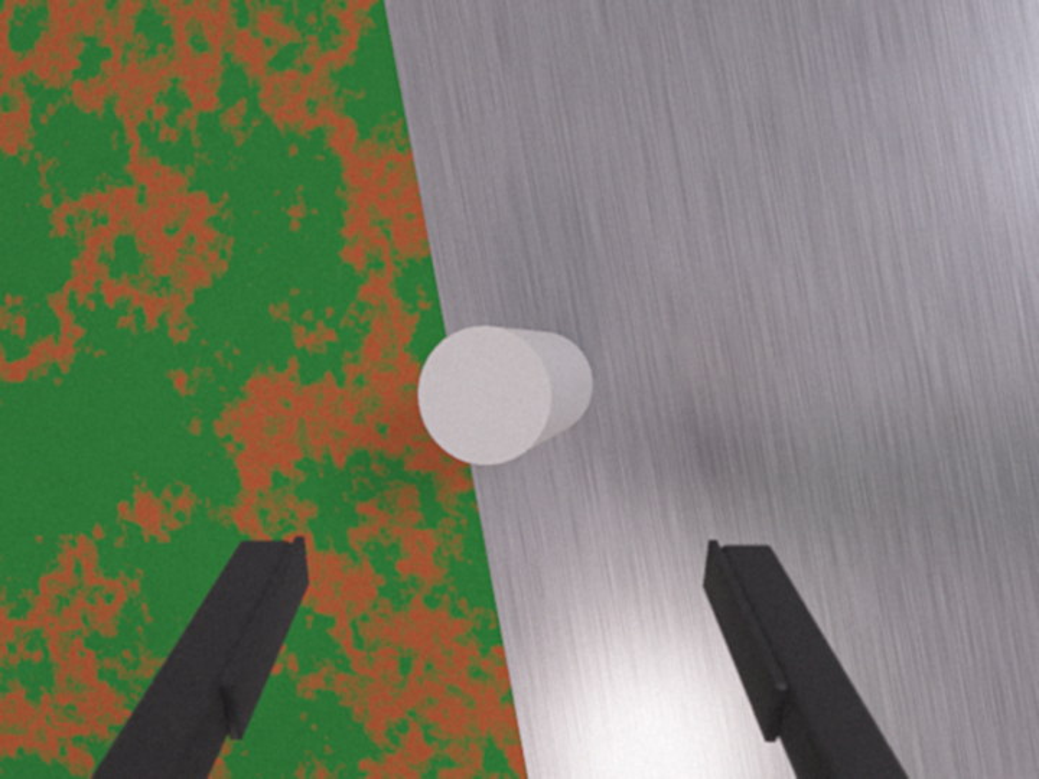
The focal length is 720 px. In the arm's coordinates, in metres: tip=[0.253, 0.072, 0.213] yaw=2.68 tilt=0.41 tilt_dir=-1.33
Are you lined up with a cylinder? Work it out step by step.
Cylinder: at (502, 391)
Going straight down, the gripper lands at: (610, 453)
Gap right in the picture ≈ -0.019 m
Gap up in the picture ≈ 0.025 m
Picture right, in the arm's axes = (cos(yaw), sin(yaw)) = (cos(2.68), sin(2.68)) = (-0.895, 0.445)
Picture up, in the arm's axes = (-sin(yaw), cos(yaw)) = (-0.445, -0.895)
Move = gap right · picture right + gap up · picture up = -0.019 · (-0.895, 0.445) + 0.025 · (-0.445, -0.895) = (0.006, -0.031) m
Goal = tip + move = (0.253, 0.072) + (0.006, -0.031) = (0.259, 0.041) m
Distance to move = √(0.006² + (-0.031)²) = 0.032 m
Lined up (within 0.02 m)? 0.032 ≥ 0.02, so no
